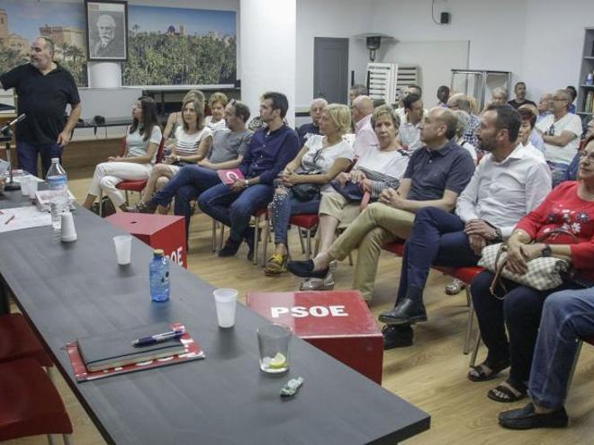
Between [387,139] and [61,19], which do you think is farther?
[61,19]

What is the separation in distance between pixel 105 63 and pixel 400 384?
8.07 m

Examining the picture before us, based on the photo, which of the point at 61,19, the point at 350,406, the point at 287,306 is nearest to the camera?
the point at 350,406

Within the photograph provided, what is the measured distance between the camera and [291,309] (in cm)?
247

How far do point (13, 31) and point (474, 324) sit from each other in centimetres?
784

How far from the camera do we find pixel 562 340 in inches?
97.2

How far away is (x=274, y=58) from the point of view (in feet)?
21.0

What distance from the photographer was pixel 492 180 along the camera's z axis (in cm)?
335

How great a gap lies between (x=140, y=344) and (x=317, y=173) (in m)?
3.08

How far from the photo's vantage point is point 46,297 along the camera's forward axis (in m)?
1.99

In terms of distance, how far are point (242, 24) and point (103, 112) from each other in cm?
349

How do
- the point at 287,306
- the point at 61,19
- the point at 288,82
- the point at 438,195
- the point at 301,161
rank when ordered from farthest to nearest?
1. the point at 61,19
2. the point at 288,82
3. the point at 301,161
4. the point at 438,195
5. the point at 287,306

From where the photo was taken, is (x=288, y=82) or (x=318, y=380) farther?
(x=288, y=82)

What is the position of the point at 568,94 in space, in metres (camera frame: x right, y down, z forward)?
(3.07, -1.45, 7.09)

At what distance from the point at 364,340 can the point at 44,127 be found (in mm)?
3688

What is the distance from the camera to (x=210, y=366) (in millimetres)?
1562

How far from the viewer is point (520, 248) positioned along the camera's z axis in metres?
2.79

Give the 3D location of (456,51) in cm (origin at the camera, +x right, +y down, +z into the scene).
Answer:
(284, -304, 1112)

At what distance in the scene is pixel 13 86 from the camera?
16.1 feet

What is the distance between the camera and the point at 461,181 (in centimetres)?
363

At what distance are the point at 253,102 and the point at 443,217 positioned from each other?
363 cm

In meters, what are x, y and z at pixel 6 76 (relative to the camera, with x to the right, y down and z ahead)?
(-2.27, -1.14, 4.83)
